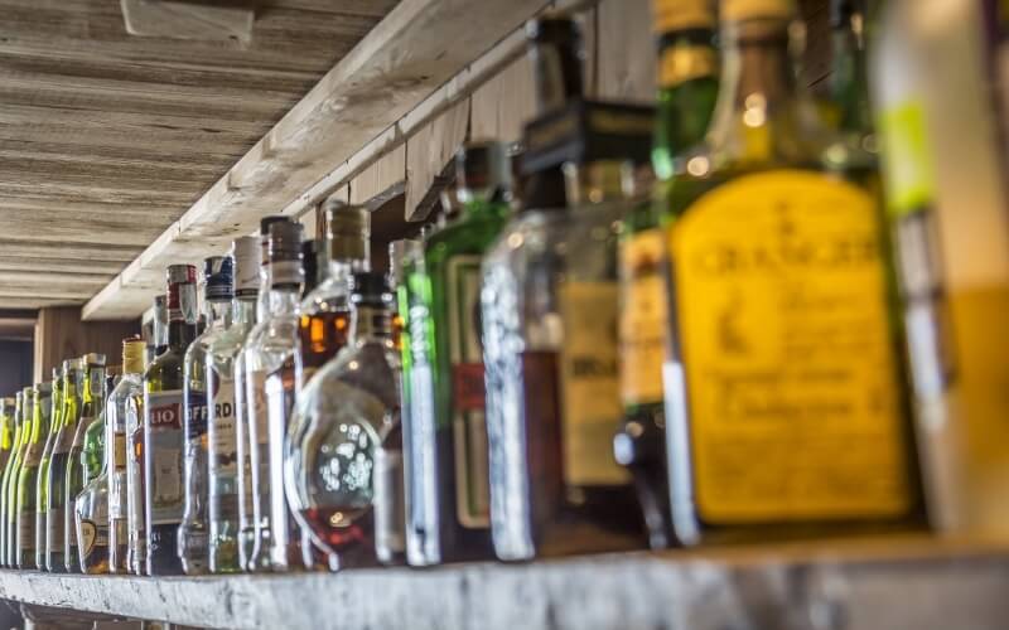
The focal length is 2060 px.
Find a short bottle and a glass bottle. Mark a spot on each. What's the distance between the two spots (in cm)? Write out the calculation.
Short bottle: pixel (198, 415), depth ≈ 193.6 cm
Glass bottle: pixel (455, 372), depth ≈ 144.2 cm
Difference across the image ≈ 26.0 cm
Depth difference = 193.6 - 144.2 = 49.4 cm
Total distance = √(difference across the image² + depth difference²) = √(26.0² + 49.4²) = 55.8 cm
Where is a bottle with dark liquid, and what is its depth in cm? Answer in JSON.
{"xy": [167, 429], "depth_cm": 201.6}
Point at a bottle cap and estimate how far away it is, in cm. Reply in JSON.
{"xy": [483, 170], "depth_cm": 146.9}
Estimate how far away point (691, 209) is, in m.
1.215
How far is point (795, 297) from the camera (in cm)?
119.3
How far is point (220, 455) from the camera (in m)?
1.843
